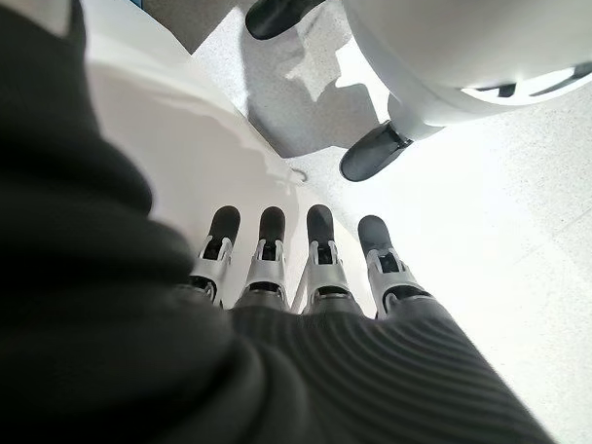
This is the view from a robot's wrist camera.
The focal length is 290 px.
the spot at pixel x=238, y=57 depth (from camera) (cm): 52.7
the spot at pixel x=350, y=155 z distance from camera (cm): 49.9
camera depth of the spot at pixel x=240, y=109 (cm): 54.4
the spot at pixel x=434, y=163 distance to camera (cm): 51.9
